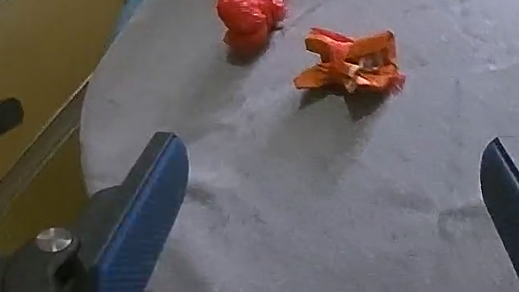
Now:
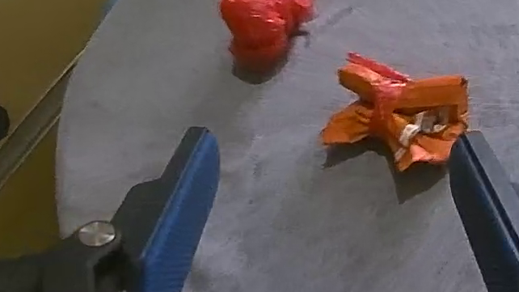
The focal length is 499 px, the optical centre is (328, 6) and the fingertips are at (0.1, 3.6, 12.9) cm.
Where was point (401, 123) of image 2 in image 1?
[349, 66]
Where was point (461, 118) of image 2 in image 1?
[391, 61]
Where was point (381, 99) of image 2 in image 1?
[335, 53]
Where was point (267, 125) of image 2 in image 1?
[255, 90]
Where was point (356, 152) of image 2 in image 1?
[320, 95]
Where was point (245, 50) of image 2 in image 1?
[236, 38]
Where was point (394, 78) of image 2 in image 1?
[343, 39]
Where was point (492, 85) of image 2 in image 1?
[415, 42]
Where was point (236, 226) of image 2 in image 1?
[233, 157]
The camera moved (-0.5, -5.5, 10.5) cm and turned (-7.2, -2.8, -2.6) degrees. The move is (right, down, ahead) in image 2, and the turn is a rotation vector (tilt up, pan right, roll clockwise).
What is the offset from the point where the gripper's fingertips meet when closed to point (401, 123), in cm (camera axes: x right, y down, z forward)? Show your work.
In image 1: (349, 66)
Lens distortion: small
Without the rotation = (349, 66) rotated by (7.2, 2.8, 2.6) degrees = (372, 5)
Shift in y = 5 − 123 = -118 px
Pixels from centre = 5 − 6 = -1 px
Depth = (focal length × move down − pixels from centre × move ahead) ÷ shift = (499 × (-5.5) − (-1) × 10.5) ÷ (-118) = (-2744.5 − (-10.5)) ÷ (-118) = -2734 ÷ (-118) = 23.2 cm
Right of the camera ≈ 3.5 cm
Down from the camera ≈ 5.6 cm
From the fingertips = (right, down, depth) − fingertips = (3.5, 5.6, 23.2) − (0.1, 3.6, 12.9) = (3.4, 2.0, 10.3) cm
Between the fingers? no
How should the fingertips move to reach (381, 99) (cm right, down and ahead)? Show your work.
In image 1: (335, 53)
Lens distortion: small
Without the rotation = (335, 53) rotated by (7.2, 2.8, 2.6) degrees = (359, -9)
Shift in y = -9 − 99 = -108 px
Pixels from centre = -9 − 6 = -15 px
Depth = (focal length × move down − pixels from centre × move ahead) ÷ shift = (499 × (-5.5) − (-15) × 10.5) ÷ (-108) = (-2744.5 − (-157.5)) ÷ (-108) = -2587 ÷ (-108) = 24.0 cm
Right of the camera = (x − centre x) × depth ÷ focal length = (381 − 328) × 24.0 ÷ 499 = 2.5 cm
Down from the camera = (y − centre y) × depth ÷ focal length = (99 − 6) × 24.0 ÷ 499 = 4.5 cm
From the fingertips = (right, down, depth) − fingertips = (2.5, 4.5, 24.0) − (0.1, 3.6, 12.9) = (2.4, 0.9, 11.1) cm
Between the fingers? no
